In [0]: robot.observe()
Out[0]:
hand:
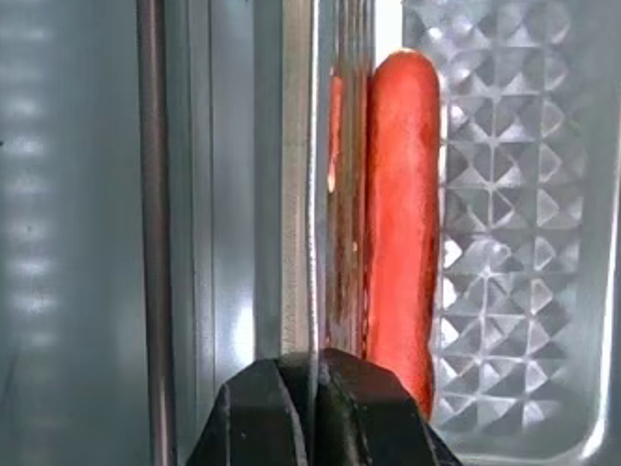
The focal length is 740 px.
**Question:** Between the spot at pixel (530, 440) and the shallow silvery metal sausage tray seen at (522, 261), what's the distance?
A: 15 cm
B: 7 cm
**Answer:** B: 7 cm

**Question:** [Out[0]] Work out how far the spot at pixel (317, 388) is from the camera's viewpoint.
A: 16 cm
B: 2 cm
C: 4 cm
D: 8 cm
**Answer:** D: 8 cm

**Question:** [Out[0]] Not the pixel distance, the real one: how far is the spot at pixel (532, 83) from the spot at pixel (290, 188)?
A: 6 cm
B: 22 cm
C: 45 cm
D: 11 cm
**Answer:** B: 22 cm

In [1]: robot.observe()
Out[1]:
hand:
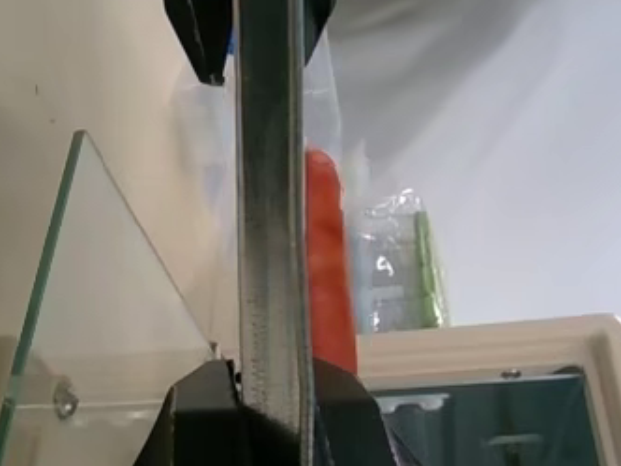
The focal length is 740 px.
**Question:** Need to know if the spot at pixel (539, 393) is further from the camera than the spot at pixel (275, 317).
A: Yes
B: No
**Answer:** A: Yes

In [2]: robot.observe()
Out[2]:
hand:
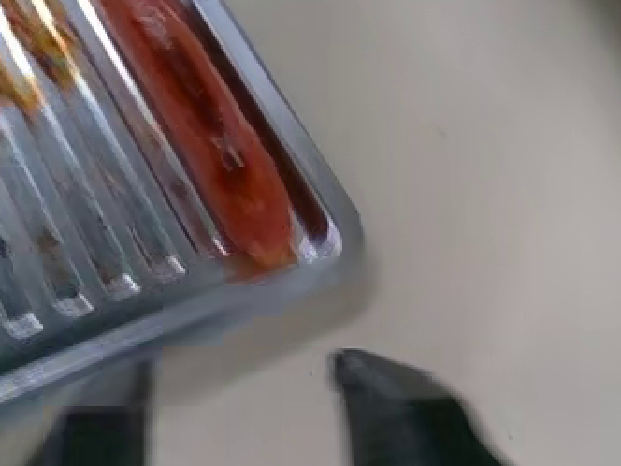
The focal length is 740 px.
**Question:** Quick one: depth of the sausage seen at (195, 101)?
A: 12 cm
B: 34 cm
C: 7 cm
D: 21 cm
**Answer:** D: 21 cm

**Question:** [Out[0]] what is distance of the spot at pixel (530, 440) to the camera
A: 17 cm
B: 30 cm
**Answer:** B: 30 cm

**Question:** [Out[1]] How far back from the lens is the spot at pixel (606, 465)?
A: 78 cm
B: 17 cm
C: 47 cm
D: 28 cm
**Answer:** D: 28 cm

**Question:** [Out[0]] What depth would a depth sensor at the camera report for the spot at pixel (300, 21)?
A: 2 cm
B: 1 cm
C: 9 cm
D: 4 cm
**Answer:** C: 9 cm

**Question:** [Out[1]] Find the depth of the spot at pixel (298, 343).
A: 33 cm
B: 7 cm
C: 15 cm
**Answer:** B: 7 cm

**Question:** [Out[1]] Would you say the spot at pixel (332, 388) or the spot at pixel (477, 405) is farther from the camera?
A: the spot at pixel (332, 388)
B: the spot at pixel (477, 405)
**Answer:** B: the spot at pixel (477, 405)

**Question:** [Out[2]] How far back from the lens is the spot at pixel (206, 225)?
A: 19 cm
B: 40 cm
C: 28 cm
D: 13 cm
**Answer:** A: 19 cm

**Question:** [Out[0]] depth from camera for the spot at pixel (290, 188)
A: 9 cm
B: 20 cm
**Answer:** A: 9 cm

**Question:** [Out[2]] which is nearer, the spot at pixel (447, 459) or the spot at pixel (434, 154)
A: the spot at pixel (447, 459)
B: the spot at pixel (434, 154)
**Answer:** A: the spot at pixel (447, 459)

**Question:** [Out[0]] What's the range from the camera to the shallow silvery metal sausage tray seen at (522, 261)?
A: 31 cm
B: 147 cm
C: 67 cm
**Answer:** A: 31 cm

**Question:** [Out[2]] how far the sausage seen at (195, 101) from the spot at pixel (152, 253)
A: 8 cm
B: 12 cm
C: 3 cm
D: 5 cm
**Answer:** D: 5 cm

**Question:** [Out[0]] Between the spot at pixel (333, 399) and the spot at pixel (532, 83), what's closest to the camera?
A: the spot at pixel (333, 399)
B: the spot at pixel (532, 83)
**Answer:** A: the spot at pixel (333, 399)

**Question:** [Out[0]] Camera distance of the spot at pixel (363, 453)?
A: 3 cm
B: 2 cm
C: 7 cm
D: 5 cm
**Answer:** C: 7 cm

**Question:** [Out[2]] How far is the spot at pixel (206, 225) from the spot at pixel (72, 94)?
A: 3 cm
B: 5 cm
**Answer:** B: 5 cm

